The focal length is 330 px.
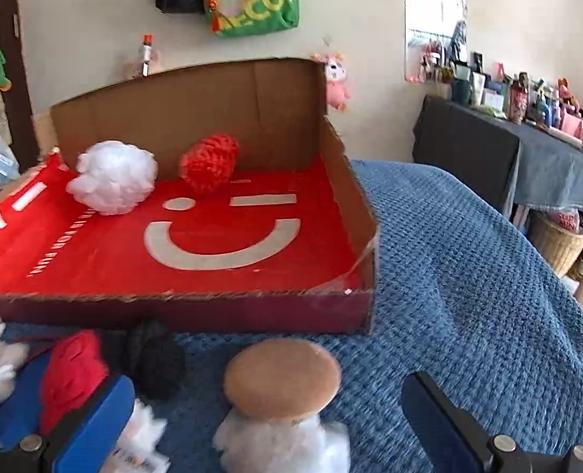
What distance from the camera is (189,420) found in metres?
0.131

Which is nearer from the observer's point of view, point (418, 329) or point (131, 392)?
point (131, 392)

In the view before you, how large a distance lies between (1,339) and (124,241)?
0.458 feet

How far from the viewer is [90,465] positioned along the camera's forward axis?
5.9 cm

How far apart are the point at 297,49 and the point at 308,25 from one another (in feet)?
0.378

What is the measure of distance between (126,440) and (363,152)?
1.426 meters

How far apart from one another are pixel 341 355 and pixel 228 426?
0.072m

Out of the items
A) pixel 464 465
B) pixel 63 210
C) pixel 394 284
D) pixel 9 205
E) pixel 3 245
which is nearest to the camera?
pixel 464 465

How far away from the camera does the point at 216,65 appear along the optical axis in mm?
321

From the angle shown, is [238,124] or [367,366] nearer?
[367,366]

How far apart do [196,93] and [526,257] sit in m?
0.379

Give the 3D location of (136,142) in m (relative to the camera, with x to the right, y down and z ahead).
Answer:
(-0.189, -0.123, 0.361)

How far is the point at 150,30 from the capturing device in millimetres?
1057

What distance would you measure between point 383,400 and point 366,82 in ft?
4.386

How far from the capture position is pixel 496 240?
0.886 feet

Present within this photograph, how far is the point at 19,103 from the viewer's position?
103.9 centimetres

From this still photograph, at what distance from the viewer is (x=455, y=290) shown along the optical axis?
0.701ft

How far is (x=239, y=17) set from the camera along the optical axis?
957mm

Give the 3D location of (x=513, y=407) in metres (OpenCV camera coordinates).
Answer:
(0.121, 0.084, 0.125)

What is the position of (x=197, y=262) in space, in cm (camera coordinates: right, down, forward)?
(-7.0, 1.9, 23.5)

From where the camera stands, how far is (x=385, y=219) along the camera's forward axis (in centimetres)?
29.3

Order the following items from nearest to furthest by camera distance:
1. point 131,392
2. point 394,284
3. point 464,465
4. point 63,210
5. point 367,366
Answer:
point 464,465 → point 131,392 → point 367,366 → point 394,284 → point 63,210

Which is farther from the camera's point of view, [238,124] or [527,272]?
[238,124]
